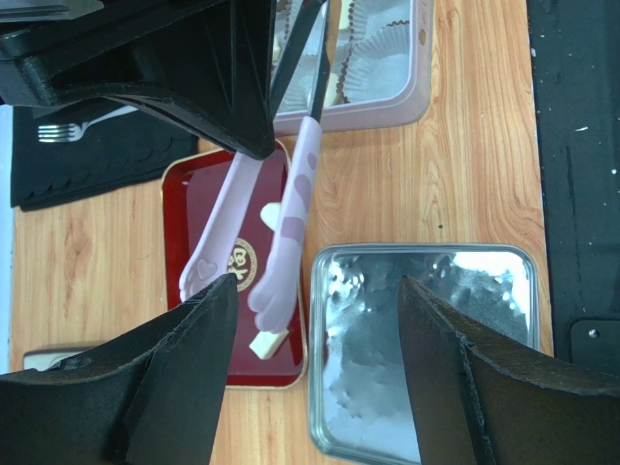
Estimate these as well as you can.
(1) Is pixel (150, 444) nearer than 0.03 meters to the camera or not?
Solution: No
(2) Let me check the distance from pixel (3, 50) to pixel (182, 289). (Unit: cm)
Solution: 11.5 centimeters
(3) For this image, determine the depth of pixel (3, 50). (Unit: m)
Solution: 0.099 meters
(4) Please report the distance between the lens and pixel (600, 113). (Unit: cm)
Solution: 29.6 centimeters
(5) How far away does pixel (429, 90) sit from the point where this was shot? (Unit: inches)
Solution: 14.0 inches
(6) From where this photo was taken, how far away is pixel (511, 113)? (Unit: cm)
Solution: 32.7 centimeters
